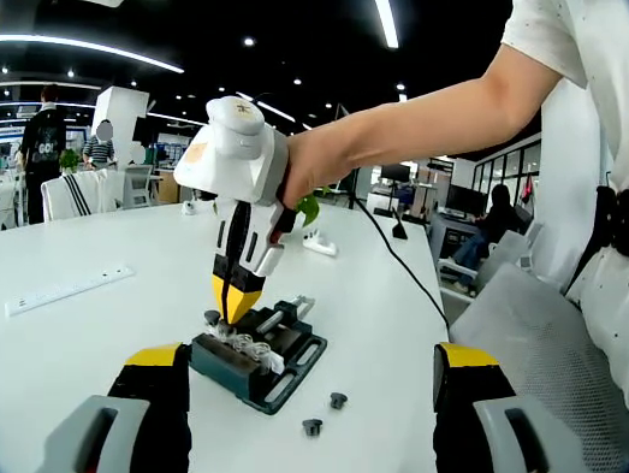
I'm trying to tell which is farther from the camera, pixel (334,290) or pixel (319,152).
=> pixel (334,290)
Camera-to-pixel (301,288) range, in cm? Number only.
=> 53.3
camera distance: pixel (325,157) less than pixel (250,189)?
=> no
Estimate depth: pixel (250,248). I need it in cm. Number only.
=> 20.7
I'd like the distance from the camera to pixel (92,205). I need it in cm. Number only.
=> 71.4
